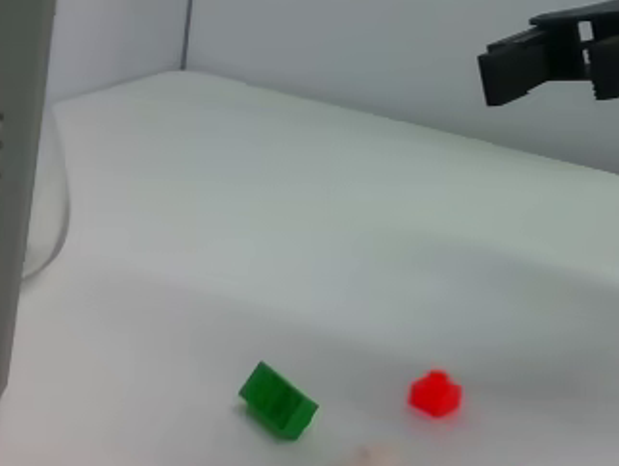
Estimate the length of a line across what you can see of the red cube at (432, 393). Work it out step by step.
Real size ≈ 1.8 cm
Edge pixels: (419, 379), (451, 412)
Apparent size = √((451 - 419)² + (412 - 379)²) = 46 px
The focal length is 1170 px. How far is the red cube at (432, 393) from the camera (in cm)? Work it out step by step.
Depth = focal length · real size / apparent size = 1170 · 1.8 / 46 = 45.8 cm
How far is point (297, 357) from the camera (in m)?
0.512
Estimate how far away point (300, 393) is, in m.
0.446
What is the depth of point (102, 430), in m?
0.434
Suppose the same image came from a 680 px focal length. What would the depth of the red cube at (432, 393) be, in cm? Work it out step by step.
Depth = focal length · real size / apparent size = 680 · 1.8 / 46 = 26.6 cm
